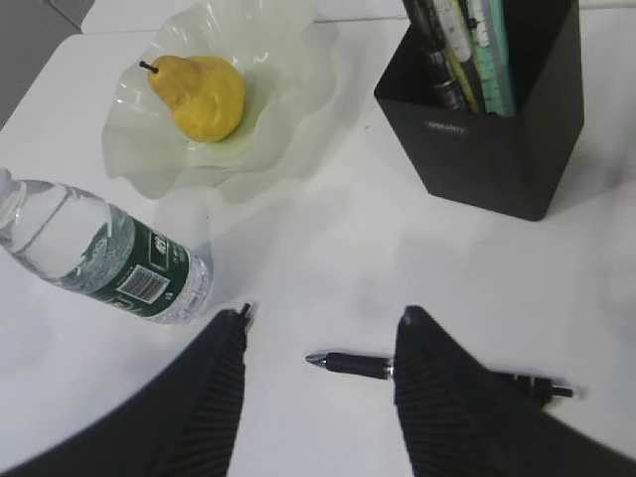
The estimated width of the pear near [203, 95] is 0.070 m.
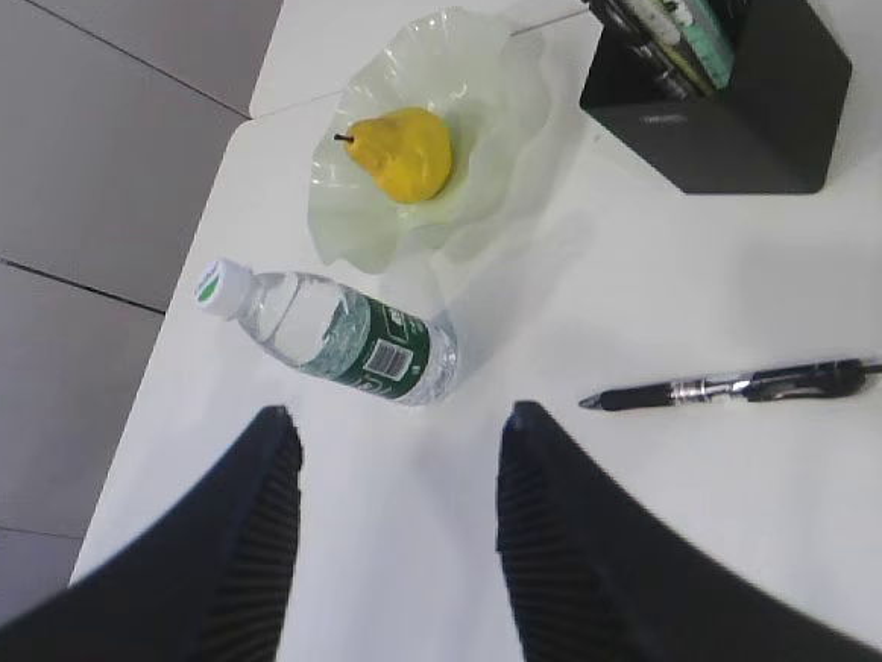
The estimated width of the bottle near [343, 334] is 0.059 m.
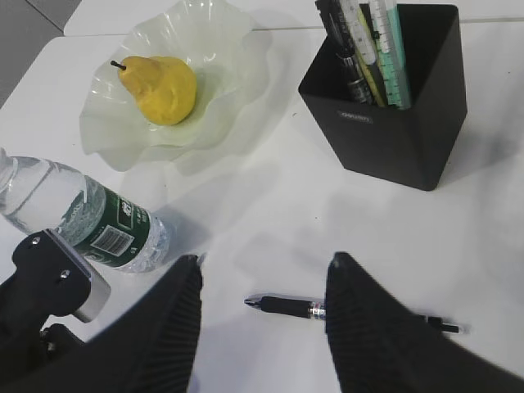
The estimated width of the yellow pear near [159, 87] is 0.071 m.
